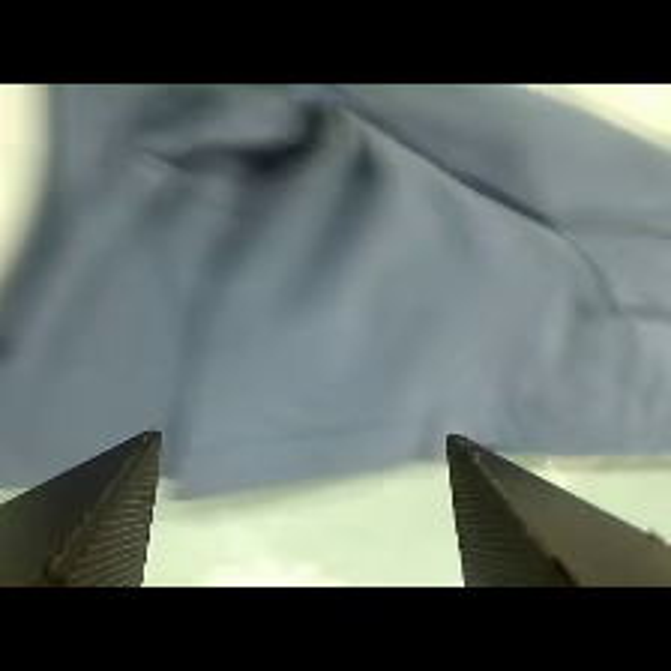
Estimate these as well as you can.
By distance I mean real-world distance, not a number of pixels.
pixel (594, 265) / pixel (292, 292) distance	170mm
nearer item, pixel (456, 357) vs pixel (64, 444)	pixel (64, 444)
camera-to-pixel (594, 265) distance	365mm
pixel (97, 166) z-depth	244mm
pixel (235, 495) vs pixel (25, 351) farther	pixel (235, 495)
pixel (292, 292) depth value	290mm
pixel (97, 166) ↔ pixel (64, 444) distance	101mm
